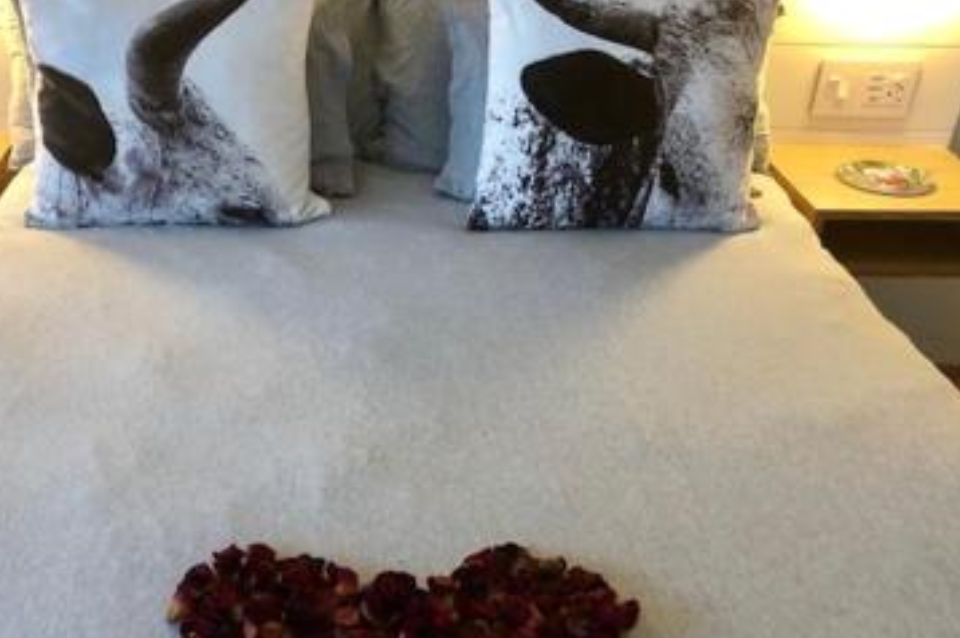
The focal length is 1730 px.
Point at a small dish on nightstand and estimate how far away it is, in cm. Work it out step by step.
Location: (886, 178)
Edges: (837, 170), (937, 186)
Span in the image = √((937 − 837)² + (186 − 170)²) = 101 px
Physical span ≈ 17.2 cm
Depth = focal length × physical span / span in the image = 1730 × 17.2 / 101 = 294.6 cm
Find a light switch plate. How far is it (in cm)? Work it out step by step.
Location: (867, 89)
Edges: (813, 95), (918, 84)
Span in the image = √((918 − 813)² + (95 − 84)²) = 106 px
Physical span ≈ 18.7 cm
Depth = focal length × physical span / span in the image = 1730 × 18.7 / 106 = 305.2 cm
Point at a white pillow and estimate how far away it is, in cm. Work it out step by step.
Location: (170, 87)
Edges: (25, 22), (309, 146)
Span in the image = √((309 − 25)² + (146 − 22)²) = 310 px
Physical span ≈ 46.8 cm
Depth = focal length × physical span / span in the image = 1730 × 46.8 / 310 = 261.2 cm
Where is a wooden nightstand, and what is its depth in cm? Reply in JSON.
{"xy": [907, 223], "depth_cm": 308.9}
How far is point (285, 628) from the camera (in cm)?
194.8
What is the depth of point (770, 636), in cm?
198.1
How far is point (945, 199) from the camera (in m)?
2.910
